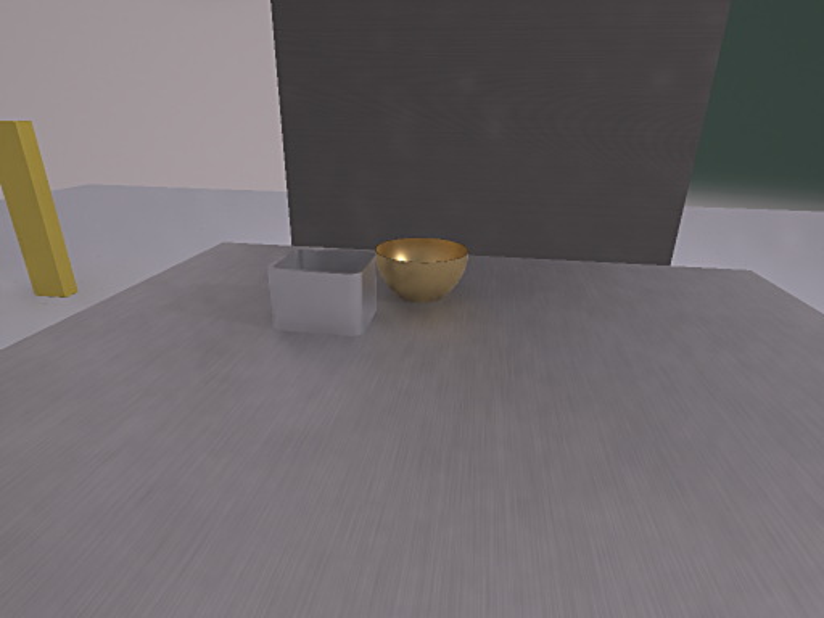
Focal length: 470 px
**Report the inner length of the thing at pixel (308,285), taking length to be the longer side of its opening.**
3.4 inches.

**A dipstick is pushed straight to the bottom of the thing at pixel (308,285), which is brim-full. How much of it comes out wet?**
2.4 inches.

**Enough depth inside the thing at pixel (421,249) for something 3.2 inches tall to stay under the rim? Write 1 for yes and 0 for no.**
0

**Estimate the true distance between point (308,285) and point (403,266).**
4.5 inches.

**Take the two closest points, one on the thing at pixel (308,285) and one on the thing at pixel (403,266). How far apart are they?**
0.6 inches.

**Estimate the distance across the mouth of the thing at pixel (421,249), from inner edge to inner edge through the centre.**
4.4 inches.

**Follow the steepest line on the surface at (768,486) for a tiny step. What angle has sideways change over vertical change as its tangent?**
90 degrees.

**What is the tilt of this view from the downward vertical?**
67 degrees.

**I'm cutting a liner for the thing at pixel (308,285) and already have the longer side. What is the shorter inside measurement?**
2.9 inches.

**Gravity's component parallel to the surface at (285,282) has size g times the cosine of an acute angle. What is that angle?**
0 degrees.

